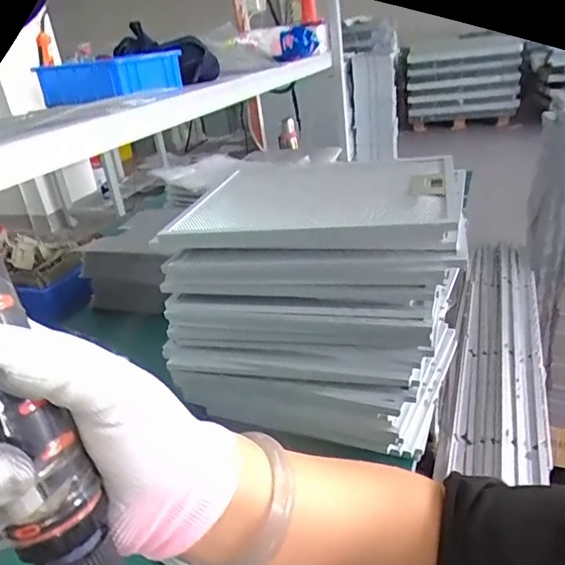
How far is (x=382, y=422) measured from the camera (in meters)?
0.630

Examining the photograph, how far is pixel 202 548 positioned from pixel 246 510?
2.8 cm

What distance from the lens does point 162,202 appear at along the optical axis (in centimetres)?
142.0

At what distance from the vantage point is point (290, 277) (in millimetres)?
597

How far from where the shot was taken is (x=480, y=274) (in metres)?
1.385

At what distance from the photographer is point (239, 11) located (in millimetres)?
1727

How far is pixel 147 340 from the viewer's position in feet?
4.085

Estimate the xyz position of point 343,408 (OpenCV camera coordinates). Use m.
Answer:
(0.077, 0.159, 0.643)

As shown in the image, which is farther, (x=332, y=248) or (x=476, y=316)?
(x=476, y=316)

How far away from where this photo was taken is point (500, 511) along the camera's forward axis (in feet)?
1.005

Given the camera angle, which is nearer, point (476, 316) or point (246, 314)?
point (246, 314)

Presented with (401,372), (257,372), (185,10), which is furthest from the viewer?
(185,10)

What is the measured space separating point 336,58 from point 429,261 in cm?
136.7

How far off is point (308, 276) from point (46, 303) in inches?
30.82

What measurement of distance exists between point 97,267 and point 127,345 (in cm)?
24.4

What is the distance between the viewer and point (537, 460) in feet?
2.873

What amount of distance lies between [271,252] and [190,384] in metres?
0.267

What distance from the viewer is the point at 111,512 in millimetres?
208

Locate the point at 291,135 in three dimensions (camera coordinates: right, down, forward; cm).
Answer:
(3.2, -52.7, 183.2)

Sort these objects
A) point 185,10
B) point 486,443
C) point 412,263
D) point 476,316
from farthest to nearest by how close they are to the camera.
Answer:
point 476,316, point 185,10, point 486,443, point 412,263

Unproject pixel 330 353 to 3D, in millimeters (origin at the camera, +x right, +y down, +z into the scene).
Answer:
(58, 86, 620)

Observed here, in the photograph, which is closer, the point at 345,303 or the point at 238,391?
the point at 345,303

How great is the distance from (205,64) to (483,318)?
33.63 inches
